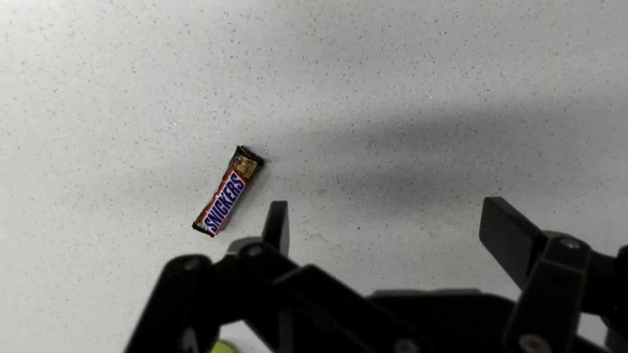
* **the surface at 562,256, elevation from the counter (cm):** 29.9
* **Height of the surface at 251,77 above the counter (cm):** 0.0
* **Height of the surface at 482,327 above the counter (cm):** 32.3
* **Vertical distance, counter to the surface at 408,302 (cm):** 31.4
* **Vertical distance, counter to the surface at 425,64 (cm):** 0.0
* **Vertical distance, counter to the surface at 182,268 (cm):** 29.8
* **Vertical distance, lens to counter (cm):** 38.7
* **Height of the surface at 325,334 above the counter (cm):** 32.1
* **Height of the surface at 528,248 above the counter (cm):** 28.4
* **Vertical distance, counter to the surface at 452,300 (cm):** 31.4
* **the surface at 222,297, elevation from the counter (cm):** 29.6
